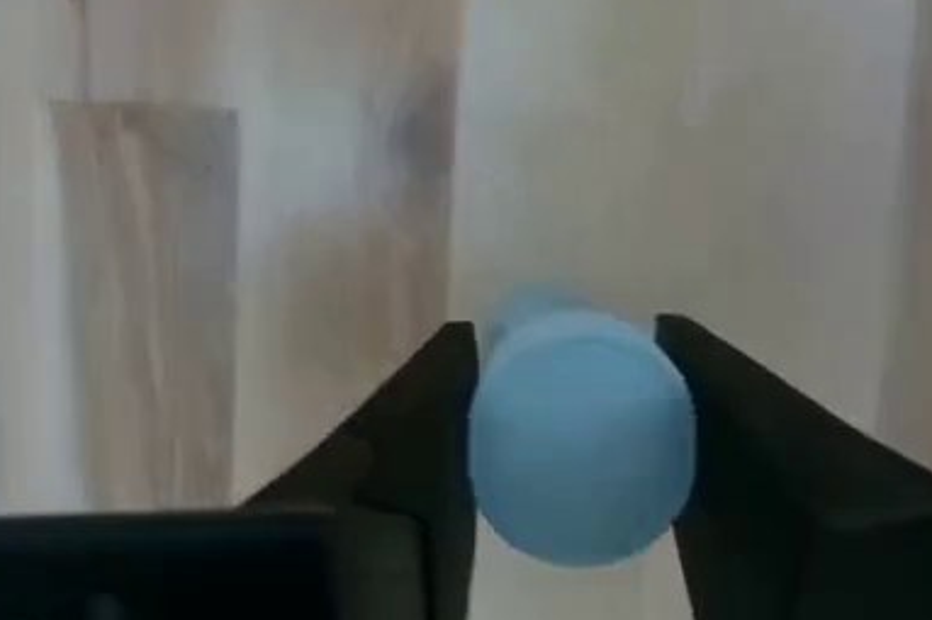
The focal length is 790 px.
object width the small blue medicine bottle	1 in
